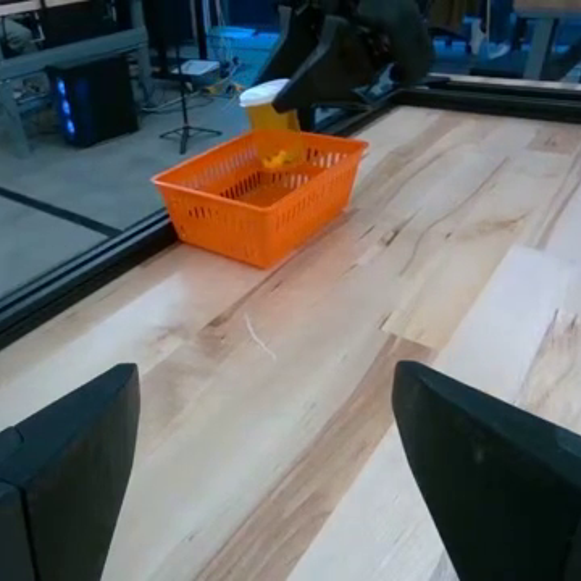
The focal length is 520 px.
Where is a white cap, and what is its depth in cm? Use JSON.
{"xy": [260, 96], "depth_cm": 41.5}
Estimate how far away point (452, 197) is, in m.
0.47
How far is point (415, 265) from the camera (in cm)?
37.7
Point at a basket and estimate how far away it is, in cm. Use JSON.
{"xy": [249, 208], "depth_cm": 36.0}
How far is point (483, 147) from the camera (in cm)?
55.9
